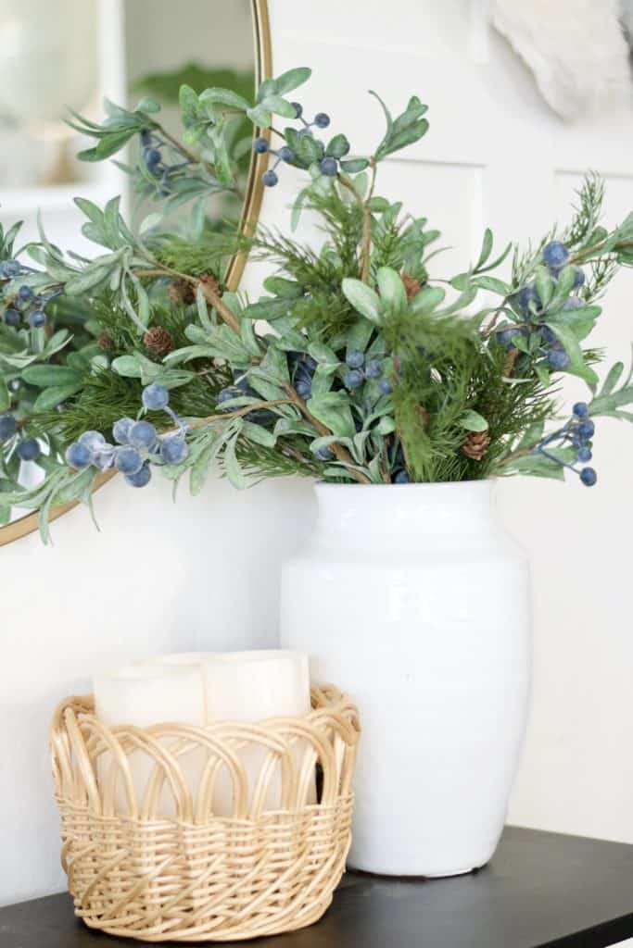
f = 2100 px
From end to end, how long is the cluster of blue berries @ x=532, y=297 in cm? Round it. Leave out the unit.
9
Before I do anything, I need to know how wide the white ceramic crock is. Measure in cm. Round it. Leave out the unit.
17
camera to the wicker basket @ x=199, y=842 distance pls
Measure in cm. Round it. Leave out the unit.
152
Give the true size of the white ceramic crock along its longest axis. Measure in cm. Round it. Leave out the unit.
31
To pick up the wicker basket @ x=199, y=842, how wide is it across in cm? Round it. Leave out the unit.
21
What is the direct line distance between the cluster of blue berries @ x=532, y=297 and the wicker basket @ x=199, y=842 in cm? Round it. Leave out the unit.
48
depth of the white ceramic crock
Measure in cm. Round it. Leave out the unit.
166
